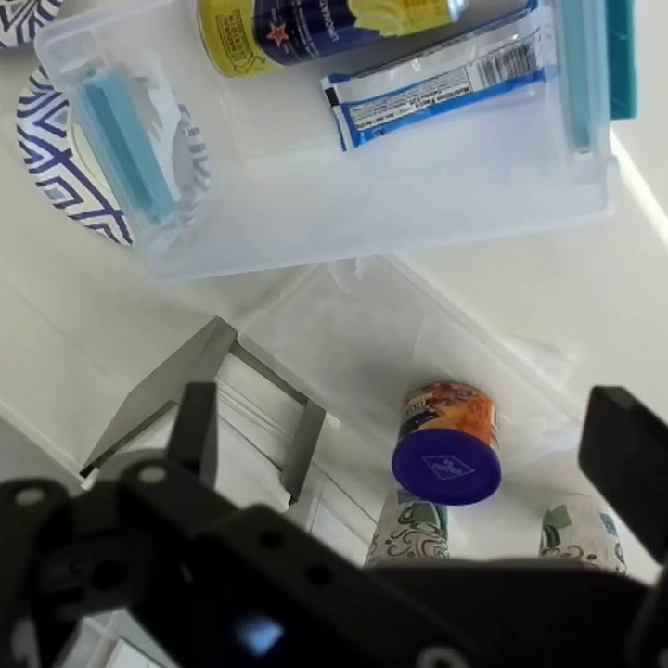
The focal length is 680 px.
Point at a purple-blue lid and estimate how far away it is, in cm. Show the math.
Position in the image: (443, 462)
Endpoints: (391, 467), (500, 467)
Size in the image = 500 − 391 = 109 px
Physical size ≈ 8.6 cm
Distance = focal length × physical size / size in the image = 680 × 8.6 / 109 = 53.7 cm
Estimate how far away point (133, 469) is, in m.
0.115
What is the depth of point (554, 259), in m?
0.488
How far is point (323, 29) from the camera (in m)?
0.371
